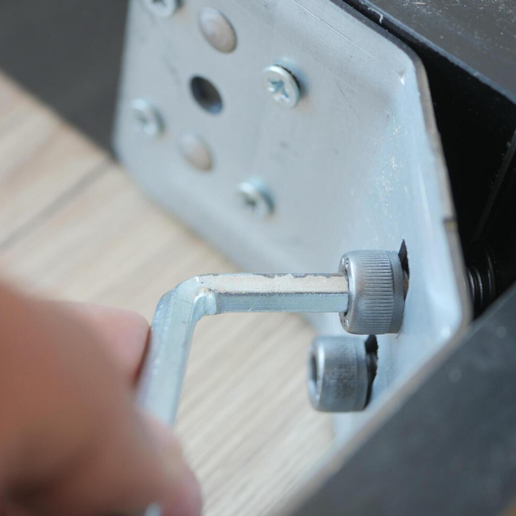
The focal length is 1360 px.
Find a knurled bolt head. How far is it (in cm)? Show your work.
Position in the image: (373, 293)
Edges: (373, 250), (374, 334)
Span in pixels = sqrt((374 - 373)^2 + (334 - 250)^2) = 84 px
Physical span ≈ 1.3 cm
Depth = focal length * physical span / span in pixels = 1360 * 1.3 / 84 = 21.0 cm
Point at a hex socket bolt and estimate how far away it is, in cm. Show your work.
Position in the image: (339, 374)
Edges: (338, 412), (340, 335)
Span in pixels = sqrt((340 - 338)^2 + (412 - 335)^2) = 77 px
Physical span ≈ 1.3 cm
Depth = focal length * physical span / span in pixels = 1360 * 1.3 / 77 = 23.0 cm
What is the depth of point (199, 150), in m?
0.274
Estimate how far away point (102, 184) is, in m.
0.303
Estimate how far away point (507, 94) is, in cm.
20.7
